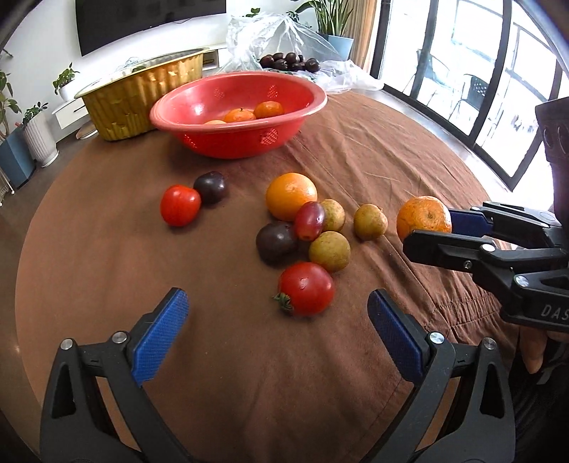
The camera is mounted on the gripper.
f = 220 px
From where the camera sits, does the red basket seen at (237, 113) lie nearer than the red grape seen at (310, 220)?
no
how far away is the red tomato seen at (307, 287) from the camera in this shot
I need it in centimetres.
11.2 cm
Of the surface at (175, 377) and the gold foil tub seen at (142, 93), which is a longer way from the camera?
the gold foil tub seen at (142, 93)
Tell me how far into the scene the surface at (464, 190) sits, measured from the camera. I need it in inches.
8.5 in
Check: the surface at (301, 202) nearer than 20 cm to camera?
yes
